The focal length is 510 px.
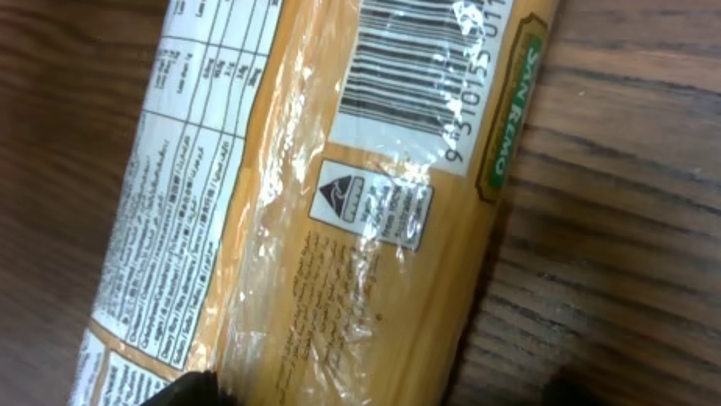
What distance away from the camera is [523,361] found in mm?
100

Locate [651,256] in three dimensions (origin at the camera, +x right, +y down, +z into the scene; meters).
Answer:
(0.054, 0.010, 0.092)

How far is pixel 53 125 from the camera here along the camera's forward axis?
180 mm

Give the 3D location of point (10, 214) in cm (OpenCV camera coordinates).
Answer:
(-12.5, 0.4, 18.6)

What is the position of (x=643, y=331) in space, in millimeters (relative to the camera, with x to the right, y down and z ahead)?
(53, 24, 91)

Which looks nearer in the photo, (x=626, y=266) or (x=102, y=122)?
(x=626, y=266)

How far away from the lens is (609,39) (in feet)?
0.33

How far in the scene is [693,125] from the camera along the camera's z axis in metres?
0.09

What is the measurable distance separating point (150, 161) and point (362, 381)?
2.56 inches

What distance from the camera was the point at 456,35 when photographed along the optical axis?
8.6 cm

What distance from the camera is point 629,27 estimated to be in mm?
99

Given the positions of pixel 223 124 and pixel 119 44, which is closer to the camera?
pixel 223 124

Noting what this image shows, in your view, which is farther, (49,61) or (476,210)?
(49,61)

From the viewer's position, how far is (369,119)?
90 mm

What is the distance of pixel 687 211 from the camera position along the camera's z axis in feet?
0.29

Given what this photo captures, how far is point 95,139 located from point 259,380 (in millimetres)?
115

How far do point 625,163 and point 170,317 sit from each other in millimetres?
95

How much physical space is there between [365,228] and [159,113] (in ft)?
0.18

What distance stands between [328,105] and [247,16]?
27 mm

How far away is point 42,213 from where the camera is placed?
178 mm

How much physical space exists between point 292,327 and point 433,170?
3.8cm
